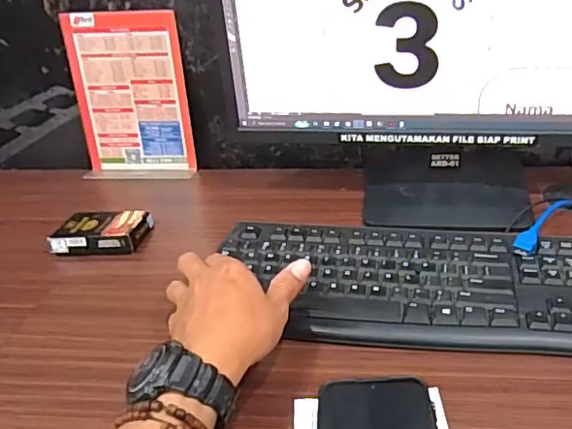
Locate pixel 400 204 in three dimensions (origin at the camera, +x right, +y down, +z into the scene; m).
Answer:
(0.134, -0.012, 0.628)

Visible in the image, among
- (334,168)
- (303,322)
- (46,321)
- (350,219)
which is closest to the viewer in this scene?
(303,322)

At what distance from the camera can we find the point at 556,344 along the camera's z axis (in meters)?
0.420

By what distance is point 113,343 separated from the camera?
0.503 metres

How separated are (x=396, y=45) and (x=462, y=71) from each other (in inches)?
2.98

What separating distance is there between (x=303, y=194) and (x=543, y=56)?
32.3 centimetres

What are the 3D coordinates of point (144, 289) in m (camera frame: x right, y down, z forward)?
(-0.135, 0.072, 0.565)

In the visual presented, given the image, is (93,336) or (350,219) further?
(350,219)

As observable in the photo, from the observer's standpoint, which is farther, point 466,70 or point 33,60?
point 33,60

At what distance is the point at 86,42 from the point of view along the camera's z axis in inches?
29.11

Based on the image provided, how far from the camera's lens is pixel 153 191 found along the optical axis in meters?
0.762

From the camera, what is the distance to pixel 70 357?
0.495 metres

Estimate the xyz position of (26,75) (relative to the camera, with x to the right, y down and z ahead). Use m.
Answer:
(-0.350, -0.193, 0.795)

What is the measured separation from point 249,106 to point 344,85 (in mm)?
113

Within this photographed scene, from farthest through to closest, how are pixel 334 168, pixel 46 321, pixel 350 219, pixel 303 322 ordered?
pixel 334 168
pixel 350 219
pixel 46 321
pixel 303 322

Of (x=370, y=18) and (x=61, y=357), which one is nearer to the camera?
(x=61, y=357)

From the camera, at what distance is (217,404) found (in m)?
0.352

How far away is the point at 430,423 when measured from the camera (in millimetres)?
371

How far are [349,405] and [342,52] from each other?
0.362 metres

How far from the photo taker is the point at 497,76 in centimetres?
55.4

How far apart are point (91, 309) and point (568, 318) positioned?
42.7cm

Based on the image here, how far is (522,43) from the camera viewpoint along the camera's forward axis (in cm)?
53.3

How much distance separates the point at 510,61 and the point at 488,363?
1.017 feet
